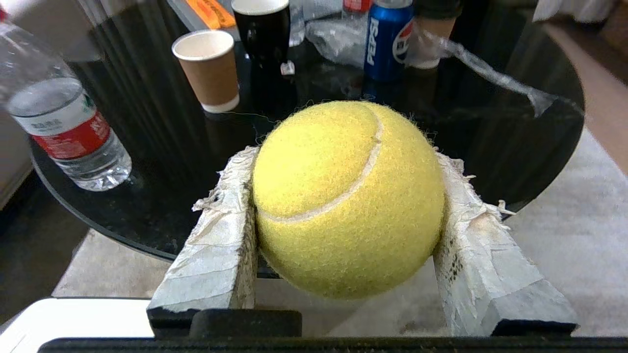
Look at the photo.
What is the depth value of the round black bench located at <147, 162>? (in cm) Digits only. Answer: 42.0
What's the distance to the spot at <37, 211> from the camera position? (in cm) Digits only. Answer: 91.1
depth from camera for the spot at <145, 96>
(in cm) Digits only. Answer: 51.5
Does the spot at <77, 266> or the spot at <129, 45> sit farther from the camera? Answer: spot at <77, 266>
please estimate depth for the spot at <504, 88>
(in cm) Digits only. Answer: 48.4
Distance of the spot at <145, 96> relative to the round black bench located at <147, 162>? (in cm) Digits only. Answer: 15.7
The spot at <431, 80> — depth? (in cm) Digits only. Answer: 50.8
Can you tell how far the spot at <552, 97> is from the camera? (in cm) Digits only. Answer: 46.4
